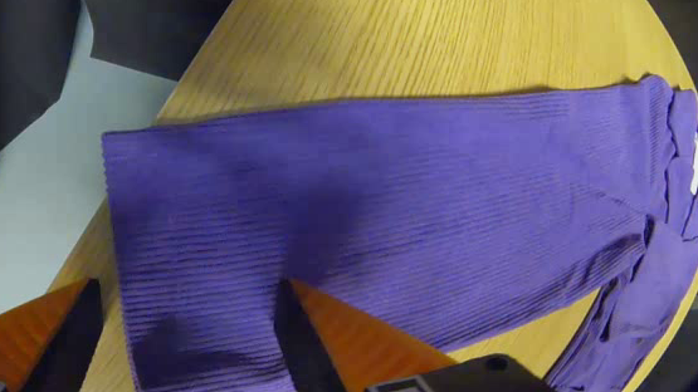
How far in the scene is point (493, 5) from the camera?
0.649 feet

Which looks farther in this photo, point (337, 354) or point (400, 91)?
point (400, 91)

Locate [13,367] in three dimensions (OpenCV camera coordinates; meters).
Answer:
(-0.073, 0.054, 0.065)

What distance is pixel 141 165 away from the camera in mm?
121

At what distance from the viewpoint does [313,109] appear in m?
0.148

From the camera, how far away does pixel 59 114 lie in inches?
24.55

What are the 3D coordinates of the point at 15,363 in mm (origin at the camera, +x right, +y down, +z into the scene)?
(-73, 53, 66)

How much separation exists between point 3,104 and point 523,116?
79.7cm

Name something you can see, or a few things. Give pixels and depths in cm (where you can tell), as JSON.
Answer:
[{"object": "white neck label", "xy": [697, 160]}, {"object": "purple ribbed garment", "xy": [387, 223], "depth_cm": 16.4}, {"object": "pale floor", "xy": [37, 199], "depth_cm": 62.0}]

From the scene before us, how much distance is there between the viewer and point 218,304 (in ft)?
0.438

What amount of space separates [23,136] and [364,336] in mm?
815

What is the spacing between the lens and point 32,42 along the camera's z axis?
473 millimetres

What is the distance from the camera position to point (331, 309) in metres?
0.125

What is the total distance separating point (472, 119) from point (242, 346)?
0.145 m

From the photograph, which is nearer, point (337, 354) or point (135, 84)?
point (337, 354)

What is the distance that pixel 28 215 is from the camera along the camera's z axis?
0.614m

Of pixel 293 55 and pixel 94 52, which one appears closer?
pixel 293 55

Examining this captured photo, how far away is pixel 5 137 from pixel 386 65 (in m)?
0.794
